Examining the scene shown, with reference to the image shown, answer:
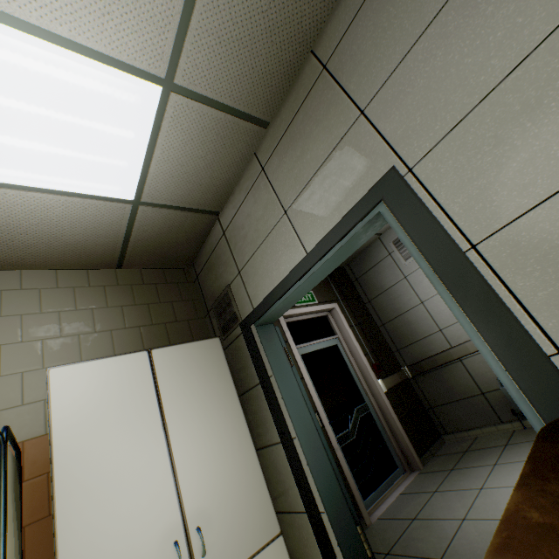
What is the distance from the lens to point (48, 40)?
1.38m

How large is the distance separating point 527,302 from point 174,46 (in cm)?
217

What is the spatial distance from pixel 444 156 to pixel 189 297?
284 cm

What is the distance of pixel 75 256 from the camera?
2.63m

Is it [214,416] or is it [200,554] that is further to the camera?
[214,416]

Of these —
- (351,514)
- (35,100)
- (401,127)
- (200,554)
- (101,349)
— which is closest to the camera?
(401,127)

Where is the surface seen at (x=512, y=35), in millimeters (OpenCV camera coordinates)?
(911, -955, 1094)

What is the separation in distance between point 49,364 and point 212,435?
1.47 metres

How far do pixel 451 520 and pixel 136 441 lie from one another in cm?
269

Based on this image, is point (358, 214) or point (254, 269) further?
point (254, 269)

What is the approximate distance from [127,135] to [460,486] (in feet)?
14.3

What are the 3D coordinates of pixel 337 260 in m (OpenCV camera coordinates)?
(0.40, -0.13, 1.94)

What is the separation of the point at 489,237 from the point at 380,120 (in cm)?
84

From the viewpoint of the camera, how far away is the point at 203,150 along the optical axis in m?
2.21

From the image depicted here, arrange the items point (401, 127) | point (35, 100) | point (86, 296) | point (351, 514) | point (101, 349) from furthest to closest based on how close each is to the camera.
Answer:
point (86, 296) → point (101, 349) → point (351, 514) → point (35, 100) → point (401, 127)

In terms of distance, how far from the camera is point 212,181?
2498mm

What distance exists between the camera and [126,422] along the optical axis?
1.81m

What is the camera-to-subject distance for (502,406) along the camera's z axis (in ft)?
12.3

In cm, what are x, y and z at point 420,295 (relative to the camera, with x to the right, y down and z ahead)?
(227, 26, 450)

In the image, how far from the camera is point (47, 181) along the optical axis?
1.94 meters

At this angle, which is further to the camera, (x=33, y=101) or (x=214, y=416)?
(x=214, y=416)

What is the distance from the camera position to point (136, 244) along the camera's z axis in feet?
9.22

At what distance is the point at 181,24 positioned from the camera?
153 cm
